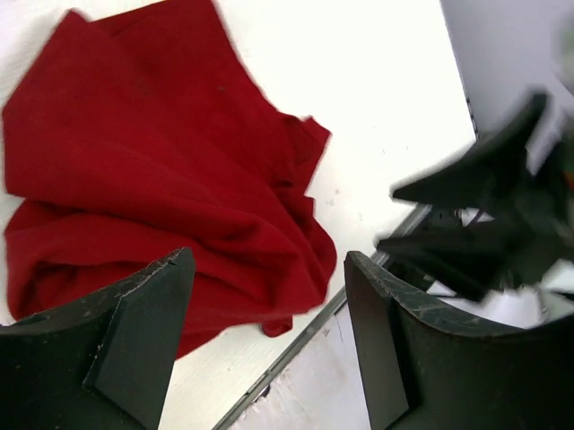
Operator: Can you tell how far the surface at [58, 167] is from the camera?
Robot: around 20 centimeters
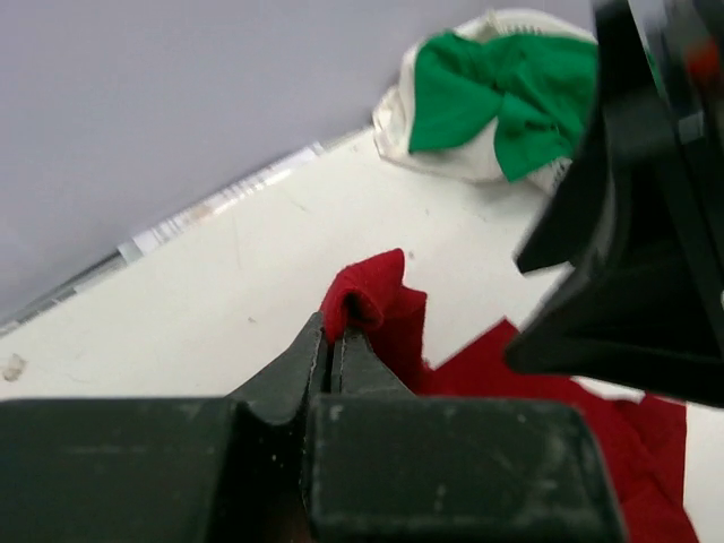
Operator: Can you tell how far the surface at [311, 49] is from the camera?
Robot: around 57 centimeters
